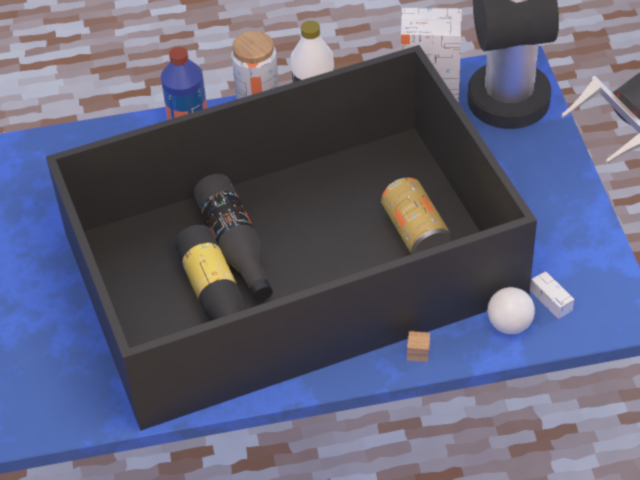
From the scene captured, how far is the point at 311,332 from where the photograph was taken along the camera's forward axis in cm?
204.9

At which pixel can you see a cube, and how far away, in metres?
[418,346], 2.101 metres

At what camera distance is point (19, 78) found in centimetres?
365.8

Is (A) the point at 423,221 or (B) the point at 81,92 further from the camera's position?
(B) the point at 81,92

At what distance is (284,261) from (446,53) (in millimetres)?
426

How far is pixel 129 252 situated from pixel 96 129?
0.934 feet

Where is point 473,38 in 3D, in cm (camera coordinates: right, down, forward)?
(38.1, -50.0, 368.7)

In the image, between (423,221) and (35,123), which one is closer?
(423,221)

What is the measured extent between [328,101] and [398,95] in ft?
0.403

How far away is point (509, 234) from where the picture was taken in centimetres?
206.1

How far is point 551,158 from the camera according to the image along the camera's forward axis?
2.373 meters

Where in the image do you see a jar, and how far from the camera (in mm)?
[254, 63], 2366 mm

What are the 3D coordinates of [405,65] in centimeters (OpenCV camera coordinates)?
(13.3, -27.2, 231.5)

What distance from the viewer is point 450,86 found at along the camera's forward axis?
240.4 centimetres

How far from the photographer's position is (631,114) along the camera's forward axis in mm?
2015

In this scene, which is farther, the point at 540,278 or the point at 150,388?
the point at 540,278

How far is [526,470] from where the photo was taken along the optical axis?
286.2 cm

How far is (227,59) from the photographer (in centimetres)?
367.3

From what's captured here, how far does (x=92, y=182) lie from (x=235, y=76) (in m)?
0.321
